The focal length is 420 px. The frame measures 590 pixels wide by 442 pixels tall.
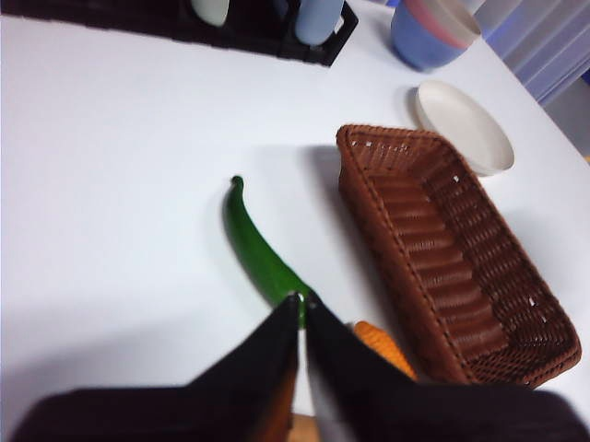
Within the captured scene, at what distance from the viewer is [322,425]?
0.098 metres

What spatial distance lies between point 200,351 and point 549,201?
0.684 metres

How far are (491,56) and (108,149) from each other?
1.018 meters

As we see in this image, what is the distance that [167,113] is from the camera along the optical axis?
16.72 inches

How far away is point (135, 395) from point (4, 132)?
14.16 inches

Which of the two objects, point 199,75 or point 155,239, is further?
point 199,75

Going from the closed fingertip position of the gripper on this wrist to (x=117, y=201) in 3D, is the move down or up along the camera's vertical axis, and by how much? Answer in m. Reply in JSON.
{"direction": "up", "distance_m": 0.044}

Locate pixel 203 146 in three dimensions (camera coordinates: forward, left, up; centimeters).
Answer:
(42.3, 10.0, 7.6)

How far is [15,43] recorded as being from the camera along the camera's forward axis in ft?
1.255

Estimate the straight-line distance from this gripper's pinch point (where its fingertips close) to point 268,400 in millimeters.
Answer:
55

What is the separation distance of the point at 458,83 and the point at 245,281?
0.694 m

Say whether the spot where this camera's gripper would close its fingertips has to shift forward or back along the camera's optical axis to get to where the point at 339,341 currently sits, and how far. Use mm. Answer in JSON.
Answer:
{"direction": "back", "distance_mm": 37}

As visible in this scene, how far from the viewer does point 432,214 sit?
0.515 m

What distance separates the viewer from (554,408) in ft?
0.175

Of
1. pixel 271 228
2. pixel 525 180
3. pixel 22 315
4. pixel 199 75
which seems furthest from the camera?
pixel 525 180

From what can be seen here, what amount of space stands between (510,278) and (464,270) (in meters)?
0.048

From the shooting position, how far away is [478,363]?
1.301 feet

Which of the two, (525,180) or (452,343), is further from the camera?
(525,180)

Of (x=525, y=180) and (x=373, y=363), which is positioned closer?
(x=373, y=363)

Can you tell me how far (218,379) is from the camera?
0.080 m

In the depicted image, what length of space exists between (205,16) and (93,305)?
34.9cm

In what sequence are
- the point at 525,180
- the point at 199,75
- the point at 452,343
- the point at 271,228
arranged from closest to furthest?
1. the point at 452,343
2. the point at 271,228
3. the point at 199,75
4. the point at 525,180

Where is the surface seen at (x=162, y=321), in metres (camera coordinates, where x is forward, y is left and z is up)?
(0.308, 0.102, -0.074)

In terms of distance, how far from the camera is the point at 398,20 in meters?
0.748

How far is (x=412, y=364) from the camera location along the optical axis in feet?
1.251

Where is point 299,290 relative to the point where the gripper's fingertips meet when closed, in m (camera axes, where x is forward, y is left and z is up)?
(0.204, 0.002, -0.029)

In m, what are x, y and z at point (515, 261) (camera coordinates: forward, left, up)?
(0.444, -0.225, -0.042)
